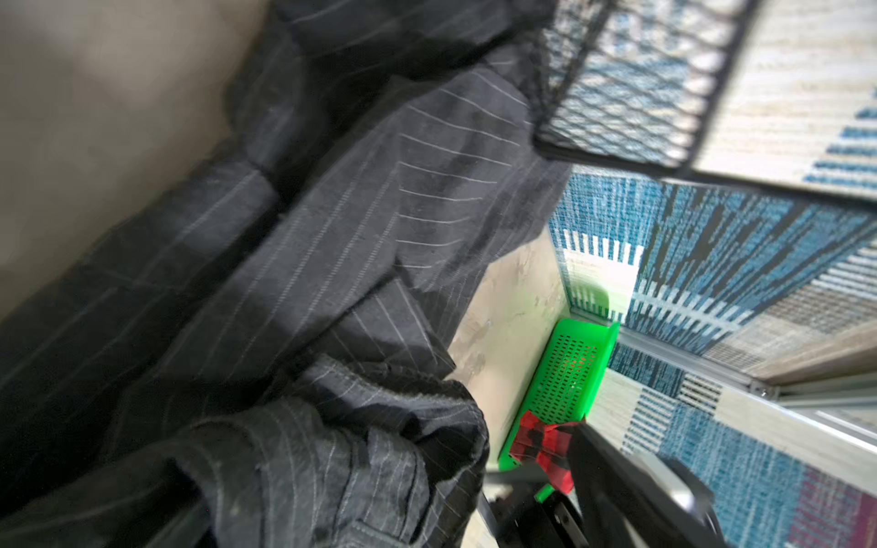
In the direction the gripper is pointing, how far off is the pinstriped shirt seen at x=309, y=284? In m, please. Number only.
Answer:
0.035
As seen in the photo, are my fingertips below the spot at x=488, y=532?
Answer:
no
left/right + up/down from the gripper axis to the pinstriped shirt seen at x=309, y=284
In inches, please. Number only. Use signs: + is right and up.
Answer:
(-1.5, 1.3)
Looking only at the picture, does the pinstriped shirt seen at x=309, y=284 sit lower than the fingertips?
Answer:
no
